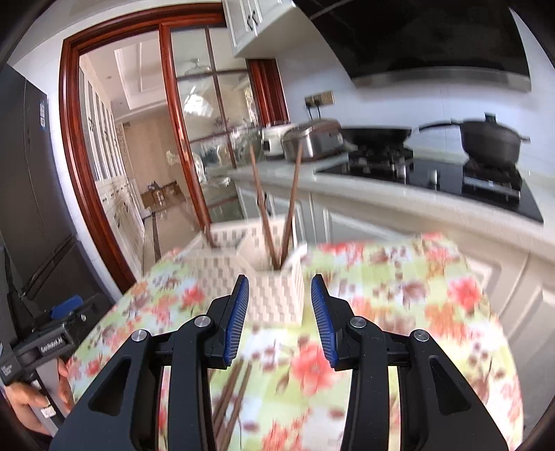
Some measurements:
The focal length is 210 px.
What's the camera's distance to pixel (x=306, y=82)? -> From the lens, pixel (x=306, y=82) is about 122.6 cm away.
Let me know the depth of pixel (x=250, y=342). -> Pixel (x=250, y=342) sits 29.4 cm from the camera.
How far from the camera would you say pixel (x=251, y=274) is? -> From the viewpoint of this photo, pixel (x=251, y=274) is 26.9 cm away.
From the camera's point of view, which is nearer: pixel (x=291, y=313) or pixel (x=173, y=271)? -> Pixel (x=291, y=313) and pixel (x=173, y=271) differ in depth, and the closer of them is pixel (x=291, y=313).
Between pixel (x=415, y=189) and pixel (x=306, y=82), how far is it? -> The distance from pixel (x=306, y=82) to pixel (x=415, y=189) is 120.3 cm.
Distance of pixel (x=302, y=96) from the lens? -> The depth of pixel (x=302, y=96) is 131.9 cm.
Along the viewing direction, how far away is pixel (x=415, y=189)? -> The camera's distance to pixel (x=415, y=189) comes out to 46.6 cm.
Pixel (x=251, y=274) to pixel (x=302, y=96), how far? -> Going straight from pixel (x=251, y=274) to pixel (x=302, y=96) covers 147.1 cm.
